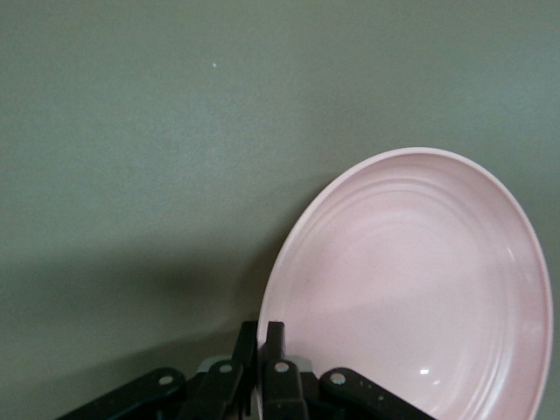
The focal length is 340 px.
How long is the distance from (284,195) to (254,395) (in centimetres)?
9.8

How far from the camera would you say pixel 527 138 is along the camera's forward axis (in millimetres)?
233

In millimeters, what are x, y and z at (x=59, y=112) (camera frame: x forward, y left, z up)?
(154, 103, 46)

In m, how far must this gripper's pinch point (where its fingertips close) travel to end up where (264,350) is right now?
0.031

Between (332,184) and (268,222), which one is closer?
(332,184)

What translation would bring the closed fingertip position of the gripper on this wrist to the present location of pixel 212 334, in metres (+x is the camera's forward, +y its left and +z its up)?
(0.008, 0.026, 0.001)

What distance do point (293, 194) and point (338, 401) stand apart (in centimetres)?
10.7

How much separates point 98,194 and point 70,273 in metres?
0.038

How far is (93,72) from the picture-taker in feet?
0.518

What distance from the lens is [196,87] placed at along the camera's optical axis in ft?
0.561

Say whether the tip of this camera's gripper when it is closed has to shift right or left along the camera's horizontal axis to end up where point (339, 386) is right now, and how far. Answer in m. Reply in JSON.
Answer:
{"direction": "right", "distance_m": 0.028}

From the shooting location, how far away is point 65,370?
0.155m

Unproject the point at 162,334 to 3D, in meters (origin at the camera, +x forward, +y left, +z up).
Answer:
(0.166, 0.059, -0.059)

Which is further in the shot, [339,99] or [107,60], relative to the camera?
[339,99]

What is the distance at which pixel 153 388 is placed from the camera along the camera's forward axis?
0.105m

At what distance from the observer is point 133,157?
163mm

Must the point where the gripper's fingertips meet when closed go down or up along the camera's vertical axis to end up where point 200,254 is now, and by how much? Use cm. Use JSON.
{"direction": "up", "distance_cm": 4.2}

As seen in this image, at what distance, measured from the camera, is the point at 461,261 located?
19.0cm

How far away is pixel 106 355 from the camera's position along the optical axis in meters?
0.159

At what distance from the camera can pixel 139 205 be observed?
16.3cm

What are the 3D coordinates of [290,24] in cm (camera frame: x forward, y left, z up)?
(18.5, -0.4, 10.4)

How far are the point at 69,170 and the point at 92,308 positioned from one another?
6.5 centimetres

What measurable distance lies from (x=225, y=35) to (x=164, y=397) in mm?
166

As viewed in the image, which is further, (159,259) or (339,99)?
(339,99)

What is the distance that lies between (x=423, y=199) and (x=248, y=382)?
0.403ft
